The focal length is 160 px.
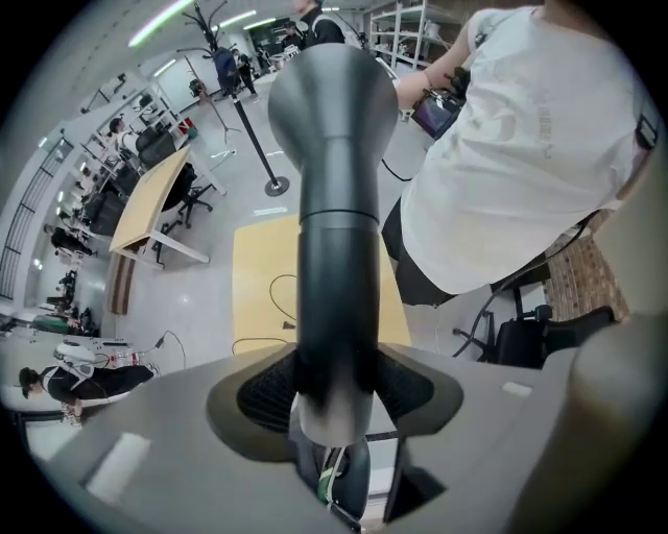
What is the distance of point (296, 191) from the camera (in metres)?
1.62

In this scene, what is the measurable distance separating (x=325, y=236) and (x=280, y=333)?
1.720 ft

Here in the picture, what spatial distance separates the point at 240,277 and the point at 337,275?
0.62 meters

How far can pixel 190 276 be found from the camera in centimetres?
142.2

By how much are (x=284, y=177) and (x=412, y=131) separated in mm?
2271

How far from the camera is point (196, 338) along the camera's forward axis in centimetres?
123.7

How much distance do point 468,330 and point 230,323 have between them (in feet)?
7.42

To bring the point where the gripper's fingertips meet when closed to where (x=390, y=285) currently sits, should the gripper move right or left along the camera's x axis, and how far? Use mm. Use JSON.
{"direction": "right", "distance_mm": 198}

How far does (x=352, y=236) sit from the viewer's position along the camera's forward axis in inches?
3.35

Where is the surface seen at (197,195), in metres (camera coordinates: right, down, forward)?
(-1.762, -0.920, 1.566)

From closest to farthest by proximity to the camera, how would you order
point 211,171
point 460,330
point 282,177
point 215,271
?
point 460,330, point 215,271, point 282,177, point 211,171

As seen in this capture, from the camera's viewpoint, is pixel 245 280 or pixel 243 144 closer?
pixel 245 280

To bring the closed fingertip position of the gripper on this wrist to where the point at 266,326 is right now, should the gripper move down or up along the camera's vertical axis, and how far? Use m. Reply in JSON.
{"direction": "down", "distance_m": 0.166}

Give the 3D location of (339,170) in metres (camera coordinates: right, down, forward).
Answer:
(0.004, -0.056, 0.083)

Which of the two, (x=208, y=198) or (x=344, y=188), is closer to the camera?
(x=344, y=188)

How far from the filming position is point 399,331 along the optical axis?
1.612ft

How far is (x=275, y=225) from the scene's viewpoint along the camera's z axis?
641mm

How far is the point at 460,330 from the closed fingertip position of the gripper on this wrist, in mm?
1682

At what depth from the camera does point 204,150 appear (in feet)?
6.98

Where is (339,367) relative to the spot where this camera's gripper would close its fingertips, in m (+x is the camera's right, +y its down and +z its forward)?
(-0.004, 0.008, -0.026)

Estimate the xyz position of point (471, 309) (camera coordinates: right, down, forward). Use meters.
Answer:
(1.352, 0.426, 1.216)

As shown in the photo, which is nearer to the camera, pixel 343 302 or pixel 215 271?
pixel 343 302

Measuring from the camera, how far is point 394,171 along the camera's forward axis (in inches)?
66.93

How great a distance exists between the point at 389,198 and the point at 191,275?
94.04 inches

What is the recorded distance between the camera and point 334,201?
84 mm

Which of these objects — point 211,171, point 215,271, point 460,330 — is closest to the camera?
point 460,330

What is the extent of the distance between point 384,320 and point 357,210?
1.641 ft
